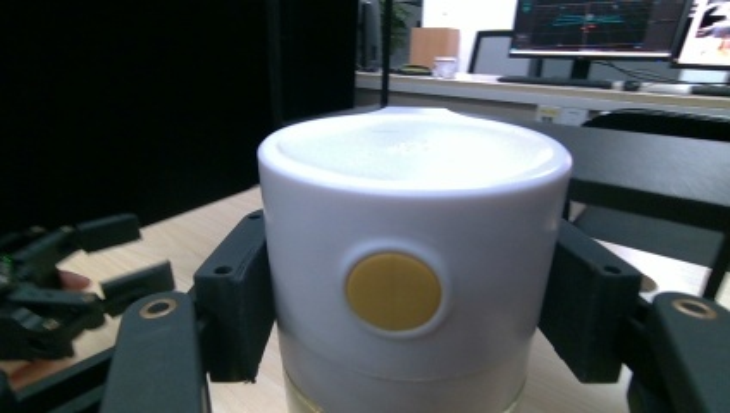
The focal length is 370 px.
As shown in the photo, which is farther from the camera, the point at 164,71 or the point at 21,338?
the point at 164,71

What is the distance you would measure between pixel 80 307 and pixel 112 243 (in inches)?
4.65

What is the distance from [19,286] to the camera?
9.85 inches

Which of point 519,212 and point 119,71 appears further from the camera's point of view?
point 119,71

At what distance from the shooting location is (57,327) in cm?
24.2

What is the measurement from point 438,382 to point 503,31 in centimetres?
252.3

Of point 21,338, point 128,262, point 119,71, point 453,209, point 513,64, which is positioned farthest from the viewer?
point 513,64

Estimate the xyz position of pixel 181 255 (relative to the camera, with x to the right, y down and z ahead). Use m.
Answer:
(-0.237, 0.063, 0.489)

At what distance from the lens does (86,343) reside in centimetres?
33.8

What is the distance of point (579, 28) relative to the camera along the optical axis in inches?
60.07

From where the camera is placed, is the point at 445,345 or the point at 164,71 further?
the point at 164,71

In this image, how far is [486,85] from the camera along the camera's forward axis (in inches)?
58.06

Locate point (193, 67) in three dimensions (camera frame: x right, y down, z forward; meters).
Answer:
(-0.586, -0.484, 1.291)

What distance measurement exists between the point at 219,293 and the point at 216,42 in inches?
58.54

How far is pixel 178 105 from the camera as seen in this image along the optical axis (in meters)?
1.281

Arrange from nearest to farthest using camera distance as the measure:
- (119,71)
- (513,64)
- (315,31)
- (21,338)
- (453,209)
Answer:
1. (453,209)
2. (21,338)
3. (119,71)
4. (315,31)
5. (513,64)

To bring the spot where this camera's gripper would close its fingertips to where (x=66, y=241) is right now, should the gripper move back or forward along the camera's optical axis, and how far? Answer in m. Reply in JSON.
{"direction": "forward", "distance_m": 0.207}

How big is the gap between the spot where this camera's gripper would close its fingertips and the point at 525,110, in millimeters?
1511

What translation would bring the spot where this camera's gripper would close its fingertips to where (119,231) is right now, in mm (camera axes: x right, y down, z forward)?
(-244, 15, 246)

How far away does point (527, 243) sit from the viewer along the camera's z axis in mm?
60

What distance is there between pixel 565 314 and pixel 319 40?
156.0 centimetres

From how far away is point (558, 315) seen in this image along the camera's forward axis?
8.0cm

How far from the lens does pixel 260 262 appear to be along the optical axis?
0.080 m

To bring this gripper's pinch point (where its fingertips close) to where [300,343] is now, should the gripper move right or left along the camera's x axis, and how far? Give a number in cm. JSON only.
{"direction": "left", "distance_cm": 2.1}

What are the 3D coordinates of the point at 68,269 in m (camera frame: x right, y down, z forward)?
(-0.364, 0.077, 0.458)

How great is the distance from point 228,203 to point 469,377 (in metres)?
0.633

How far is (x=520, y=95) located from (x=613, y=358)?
1528 millimetres
